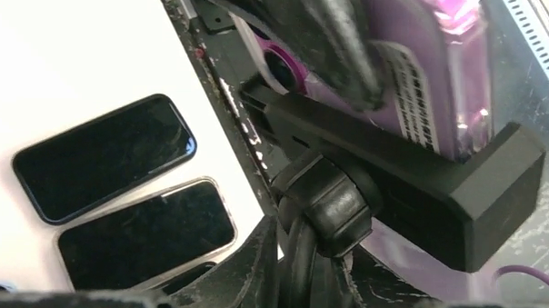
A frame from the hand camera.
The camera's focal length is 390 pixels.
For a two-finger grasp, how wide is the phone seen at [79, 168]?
I'd say 3.0 inches.
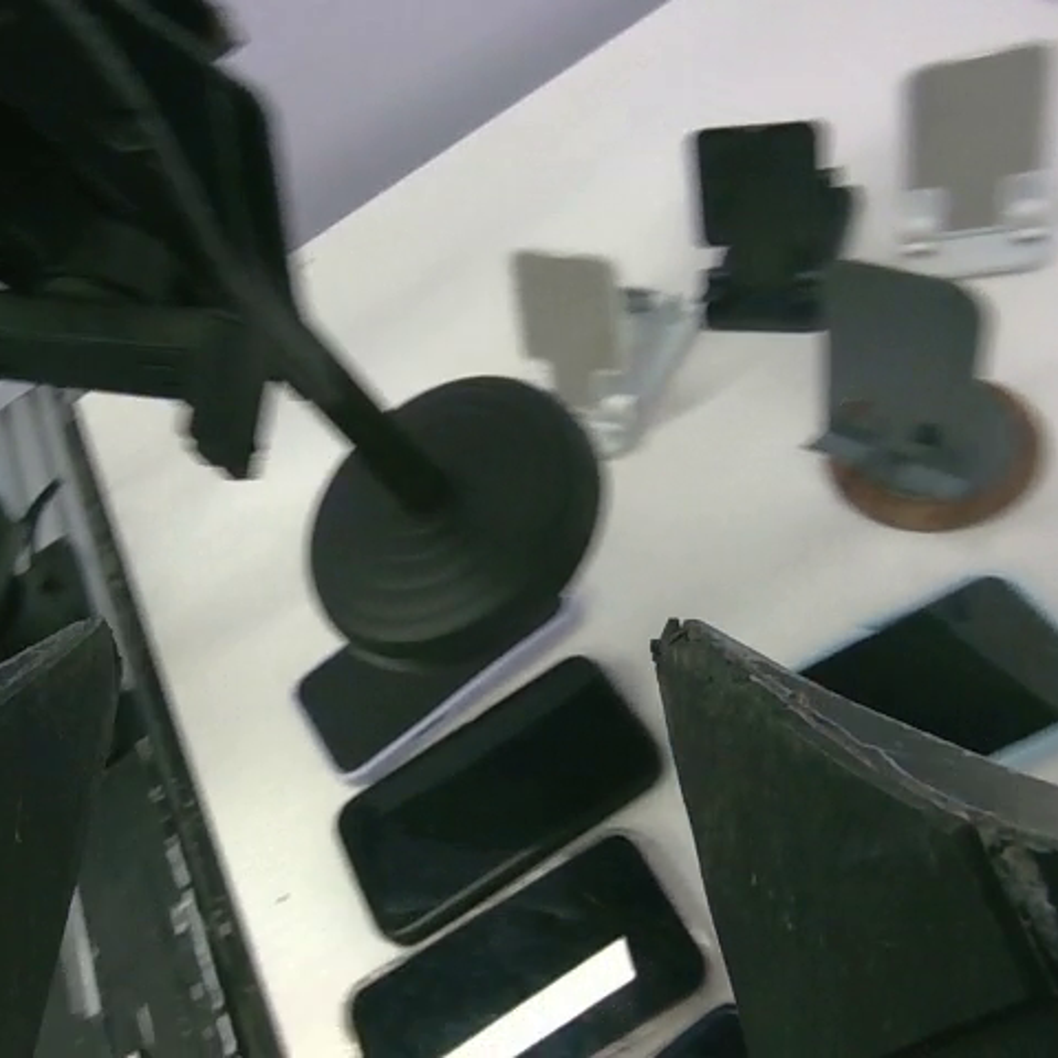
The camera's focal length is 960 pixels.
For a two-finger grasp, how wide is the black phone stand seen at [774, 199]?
I'd say 3.0 inches.
